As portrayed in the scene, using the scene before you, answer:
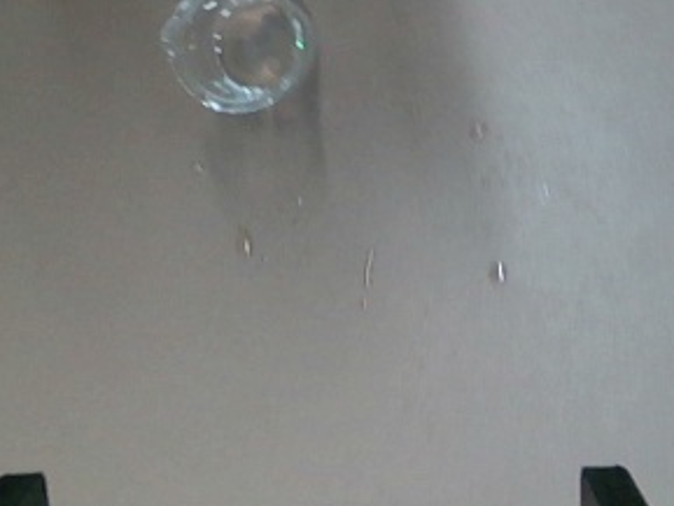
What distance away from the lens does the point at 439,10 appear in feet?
1.21

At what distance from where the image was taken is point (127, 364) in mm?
421

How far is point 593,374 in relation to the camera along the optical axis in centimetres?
39.5

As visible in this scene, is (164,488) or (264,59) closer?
(264,59)

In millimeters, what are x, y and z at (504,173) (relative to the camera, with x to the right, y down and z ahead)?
(72, -34, 381)

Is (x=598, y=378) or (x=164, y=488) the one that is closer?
(x=598, y=378)

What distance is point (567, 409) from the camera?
400mm

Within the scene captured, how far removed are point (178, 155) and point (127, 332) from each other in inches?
3.34

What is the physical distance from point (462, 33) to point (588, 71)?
0.06 meters

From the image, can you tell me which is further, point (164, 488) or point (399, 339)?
point (164, 488)

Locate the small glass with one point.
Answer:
[236, 40]

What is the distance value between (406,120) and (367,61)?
1.18 inches

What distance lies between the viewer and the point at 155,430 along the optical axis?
426mm

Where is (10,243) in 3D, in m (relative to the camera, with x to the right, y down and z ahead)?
(-0.147, -0.005, 0.416)

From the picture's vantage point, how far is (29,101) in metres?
0.40

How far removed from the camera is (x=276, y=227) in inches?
15.69

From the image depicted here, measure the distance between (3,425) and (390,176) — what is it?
0.21m

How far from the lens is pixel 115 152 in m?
0.40
